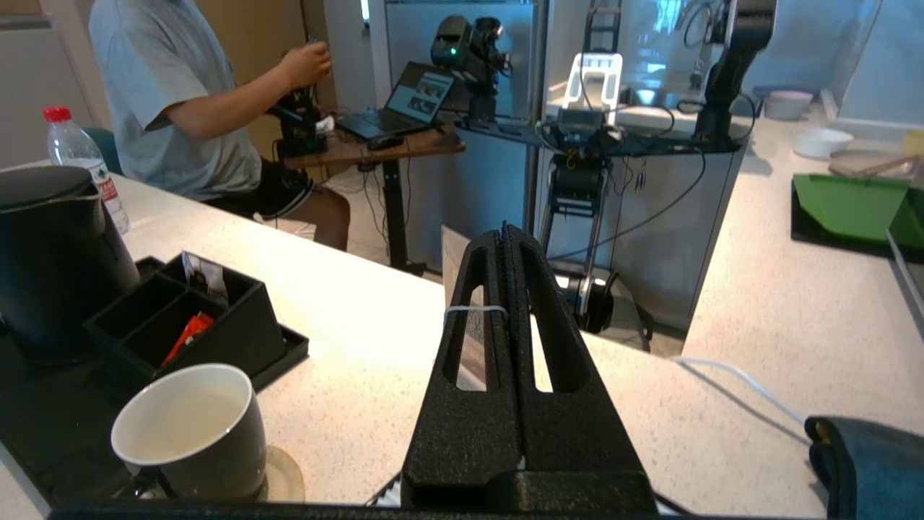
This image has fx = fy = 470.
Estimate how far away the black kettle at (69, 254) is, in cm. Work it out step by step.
Real span ≈ 21.1 cm
Edges: (69, 167), (69, 362)
Span in pixels = 362 - 167 = 195 px
Distance from the camera = focal length * real span / span in pixels = 470 * 21.1 / 195 = 50.9 cm
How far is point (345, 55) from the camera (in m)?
3.126
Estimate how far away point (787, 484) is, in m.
0.364
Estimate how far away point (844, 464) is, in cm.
32.7
